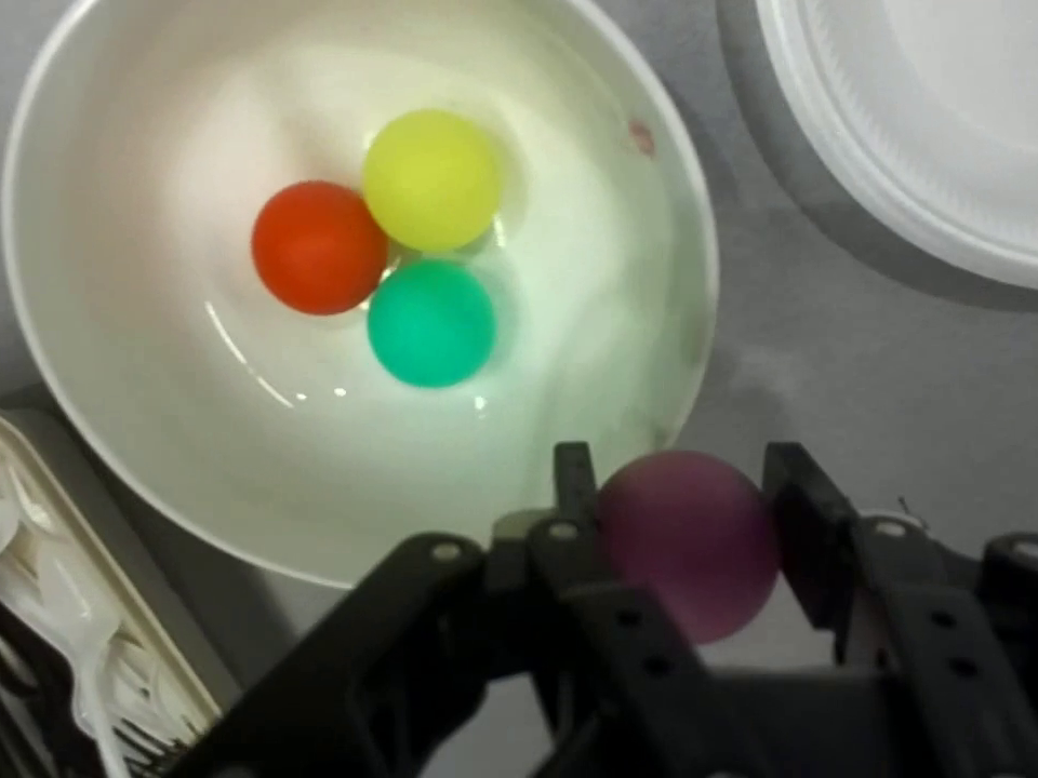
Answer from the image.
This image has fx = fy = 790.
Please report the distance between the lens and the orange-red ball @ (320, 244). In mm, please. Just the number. 232
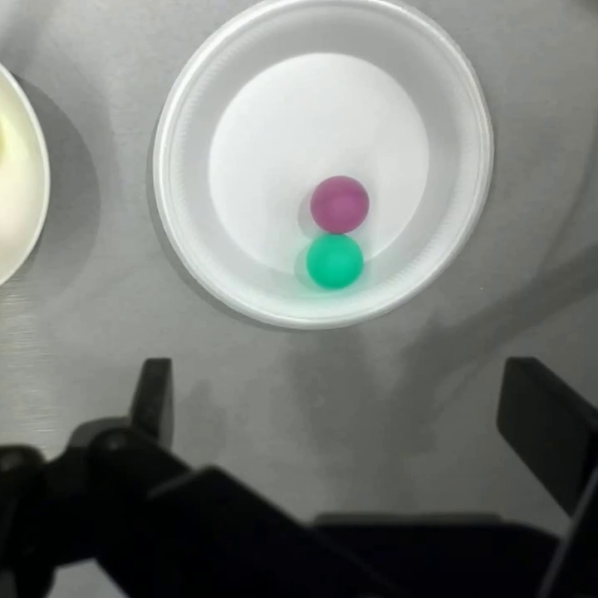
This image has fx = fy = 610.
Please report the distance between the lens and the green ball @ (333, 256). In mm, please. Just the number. 417
